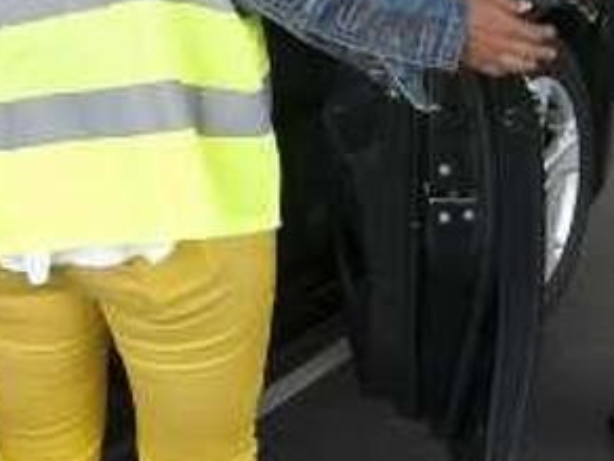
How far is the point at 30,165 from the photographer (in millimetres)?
2060

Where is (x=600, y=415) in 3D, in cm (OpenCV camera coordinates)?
(60, 38, 385)

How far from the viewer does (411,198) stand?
2445 millimetres

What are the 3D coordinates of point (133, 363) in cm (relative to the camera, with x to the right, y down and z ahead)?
(-20, 15, 219)

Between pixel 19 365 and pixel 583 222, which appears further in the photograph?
pixel 583 222

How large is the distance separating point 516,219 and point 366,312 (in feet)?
0.84

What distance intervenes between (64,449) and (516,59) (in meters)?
0.74

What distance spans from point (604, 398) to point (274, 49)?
4.75 ft

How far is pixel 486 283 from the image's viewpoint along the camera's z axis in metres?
2.45

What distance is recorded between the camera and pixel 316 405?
3918 millimetres

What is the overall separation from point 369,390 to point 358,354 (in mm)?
82

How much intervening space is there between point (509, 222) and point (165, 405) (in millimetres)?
537

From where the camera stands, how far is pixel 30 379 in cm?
224

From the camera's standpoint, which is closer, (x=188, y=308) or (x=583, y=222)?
(x=188, y=308)

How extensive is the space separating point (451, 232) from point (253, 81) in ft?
1.55

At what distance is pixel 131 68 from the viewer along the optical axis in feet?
6.53

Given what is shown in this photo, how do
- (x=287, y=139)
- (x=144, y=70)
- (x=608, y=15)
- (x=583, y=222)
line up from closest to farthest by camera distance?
(x=144, y=70)
(x=287, y=139)
(x=608, y=15)
(x=583, y=222)

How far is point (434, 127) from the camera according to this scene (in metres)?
2.41

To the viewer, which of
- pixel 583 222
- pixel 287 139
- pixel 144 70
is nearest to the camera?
pixel 144 70

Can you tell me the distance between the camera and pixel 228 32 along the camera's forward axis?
203 centimetres

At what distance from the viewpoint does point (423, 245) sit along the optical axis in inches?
96.9

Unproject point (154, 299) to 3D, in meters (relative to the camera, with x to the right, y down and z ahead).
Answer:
(-0.17, 0.08, 2.12)

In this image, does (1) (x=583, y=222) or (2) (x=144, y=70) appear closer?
(2) (x=144, y=70)
